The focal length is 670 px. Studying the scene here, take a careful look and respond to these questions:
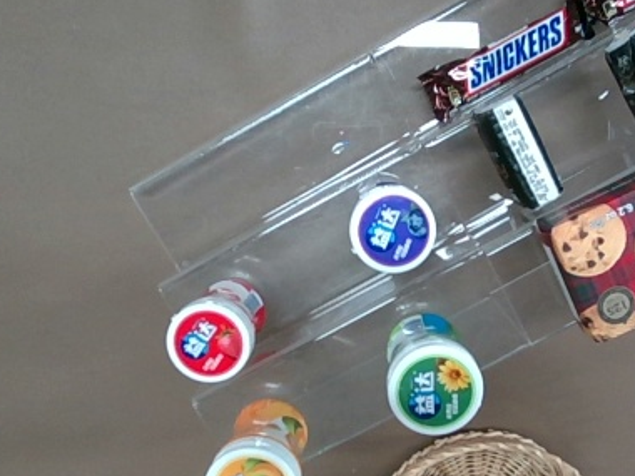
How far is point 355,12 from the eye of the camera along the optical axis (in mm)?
565

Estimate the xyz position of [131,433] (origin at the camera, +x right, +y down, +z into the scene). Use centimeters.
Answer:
(-17.3, 18.3, 62.8)

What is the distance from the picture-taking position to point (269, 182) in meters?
0.58

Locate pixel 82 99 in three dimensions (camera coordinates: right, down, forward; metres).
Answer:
(-0.194, -0.114, 0.591)

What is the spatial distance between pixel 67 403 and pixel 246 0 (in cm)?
39.1

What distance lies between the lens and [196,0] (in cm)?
57.7

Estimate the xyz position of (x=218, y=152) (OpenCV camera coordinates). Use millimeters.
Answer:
(-83, -71, 582)

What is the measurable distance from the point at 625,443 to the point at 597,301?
0.28m

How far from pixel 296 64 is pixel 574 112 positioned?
23.8 cm

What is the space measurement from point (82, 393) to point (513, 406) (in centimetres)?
39.8

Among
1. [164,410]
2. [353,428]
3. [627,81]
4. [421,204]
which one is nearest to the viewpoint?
[421,204]

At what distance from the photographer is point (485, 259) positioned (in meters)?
0.56

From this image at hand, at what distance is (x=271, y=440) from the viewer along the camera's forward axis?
40.2 centimetres

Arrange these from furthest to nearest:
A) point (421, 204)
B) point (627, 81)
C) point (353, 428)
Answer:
point (353, 428) > point (627, 81) > point (421, 204)

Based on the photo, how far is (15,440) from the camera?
0.64m

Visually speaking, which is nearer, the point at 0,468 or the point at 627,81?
the point at 627,81

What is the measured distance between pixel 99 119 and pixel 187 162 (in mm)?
81

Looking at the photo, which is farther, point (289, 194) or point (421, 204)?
point (289, 194)

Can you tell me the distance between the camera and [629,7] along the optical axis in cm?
39.9

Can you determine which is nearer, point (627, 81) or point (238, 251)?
point (627, 81)

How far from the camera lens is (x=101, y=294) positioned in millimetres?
611

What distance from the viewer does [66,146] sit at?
0.60 metres

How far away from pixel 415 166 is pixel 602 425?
299 millimetres
